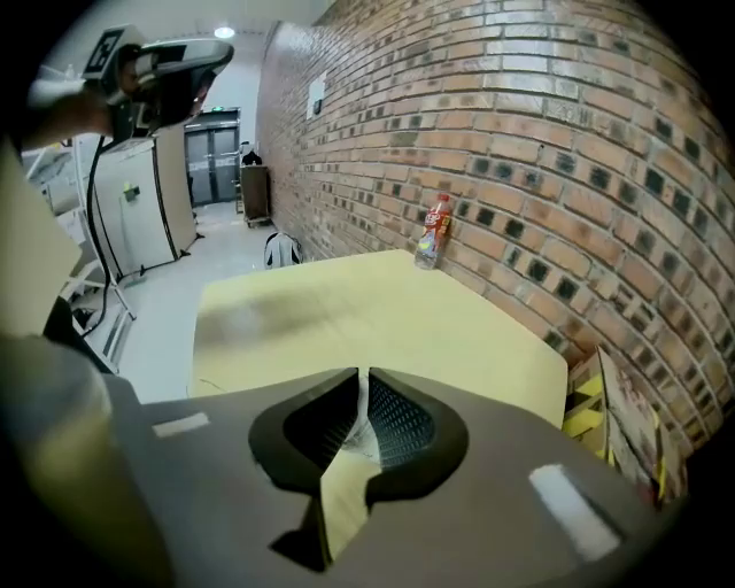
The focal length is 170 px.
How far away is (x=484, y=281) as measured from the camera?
401mm

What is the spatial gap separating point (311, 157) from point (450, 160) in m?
1.037

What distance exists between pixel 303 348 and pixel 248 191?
3.181 meters

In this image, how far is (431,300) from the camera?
364 mm

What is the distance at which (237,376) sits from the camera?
16.8 cm

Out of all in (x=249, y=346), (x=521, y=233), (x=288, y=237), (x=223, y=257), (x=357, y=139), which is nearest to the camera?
(x=249, y=346)

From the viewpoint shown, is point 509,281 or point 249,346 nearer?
point 249,346

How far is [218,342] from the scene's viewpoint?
0.644 feet

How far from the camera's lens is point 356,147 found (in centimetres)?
64.2

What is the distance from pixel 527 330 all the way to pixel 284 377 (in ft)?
1.642

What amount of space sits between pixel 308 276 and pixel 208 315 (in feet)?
0.689

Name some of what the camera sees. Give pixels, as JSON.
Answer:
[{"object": "cup", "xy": [360, 427]}]

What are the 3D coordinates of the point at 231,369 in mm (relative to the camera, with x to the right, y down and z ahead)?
(-172, 101, 172)

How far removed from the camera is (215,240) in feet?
6.607

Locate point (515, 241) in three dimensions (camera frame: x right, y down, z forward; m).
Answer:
(0.336, -0.107, 0.320)

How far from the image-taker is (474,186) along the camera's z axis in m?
0.357

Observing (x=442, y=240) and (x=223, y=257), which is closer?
(x=442, y=240)

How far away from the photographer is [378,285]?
38.1 centimetres
